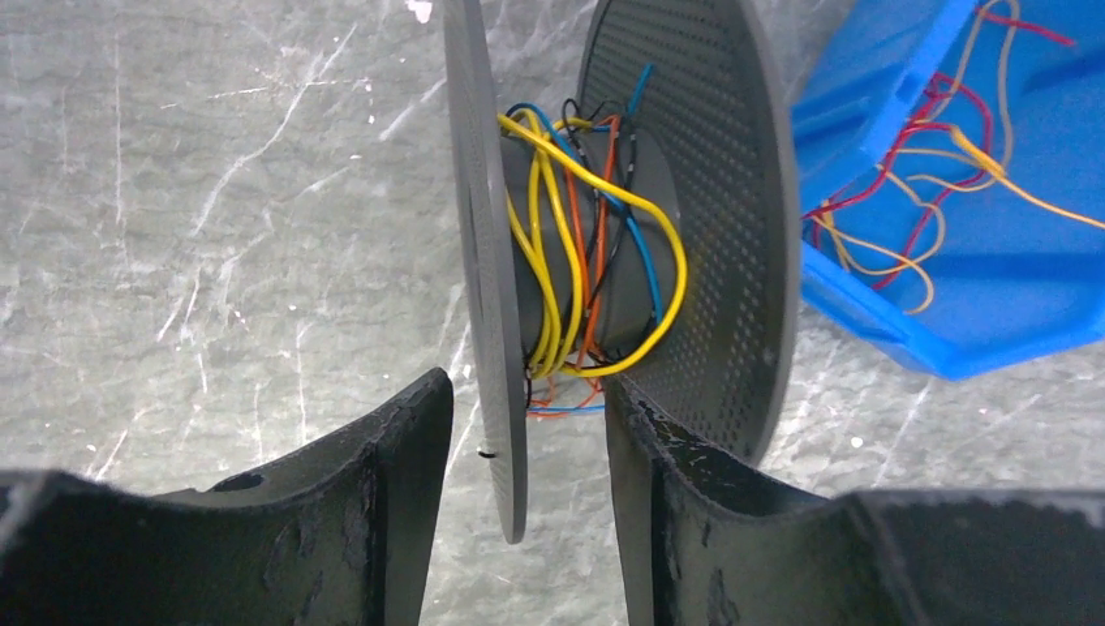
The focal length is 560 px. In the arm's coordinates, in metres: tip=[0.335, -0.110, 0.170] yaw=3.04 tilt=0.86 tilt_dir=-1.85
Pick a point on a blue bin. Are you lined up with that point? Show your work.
Blue bin: at (1014, 268)
Going straight down, the gripper lands at: (480, 334)
Gap right in the picture ≈ 0.274 m
Gap up in the picture ≈ 0.039 m
Picture right, in the arm's axes = (cos(yaw), sin(yaw)) = (cos(3.04), sin(3.04)) = (-0.995, 0.101)
Picture up, in the arm's axes = (-sin(yaw), cos(yaw)) = (-0.101, -0.995)
Move = gap right × picture right + gap up × picture up = 0.274 × (-0.995, 0.101) + 0.039 × (-0.101, -0.995) = (-0.277, -0.011) m
Goal = tip + move = (0.335, -0.110) + (-0.277, -0.011) = (0.058, -0.121) m
Distance to move = √((-0.277)² + (-0.011)²) = 0.277 m
Lined up (within 0.02 m)? 0.277 ≥ 0.02, so no
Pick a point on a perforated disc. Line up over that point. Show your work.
Perforated disc: at (712, 377)
Going straight down, the gripper lands at: (480, 334)
Gap right in the picture ≈ 0.054 m
Gap up in the picture ≈ 0.000 m
Picture right, in the arm's axes = (cos(yaw), sin(yaw)) = (cos(3.04), sin(3.04)) = (-0.995, 0.101)
Picture up, in the arm's axes = (-sin(yaw), cos(yaw)) = (-0.101, -0.995)
Move = gap right × picture right + gap up × picture up = 0.054 × (-0.995, 0.101) + 0.000 × (-0.101, -0.995) = (-0.054, 0.005) m
Goal = tip + move = (0.335, -0.110) + (-0.054, 0.005) = (0.281, -0.105) m
Distance to move = √((-0.054)² + 0.005²) = 0.054 m
Already lined up (within 0.02 m)? 0.054 ≥ 0.02, so no
